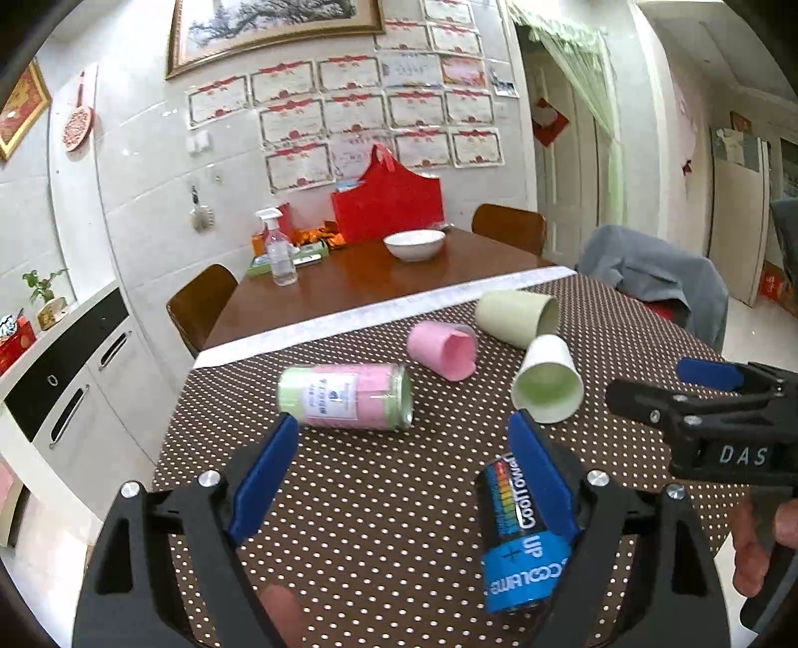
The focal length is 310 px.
- If you numbered the pale green plastic cup and the pink-and-green labelled cylindrical jar from left to right, which would get number 1: the pink-and-green labelled cylindrical jar or the pale green plastic cup?
= the pink-and-green labelled cylindrical jar
- From the camera's view, is the claim 'the pale green plastic cup is not left of the pink-and-green labelled cylindrical jar' mistaken?
= no
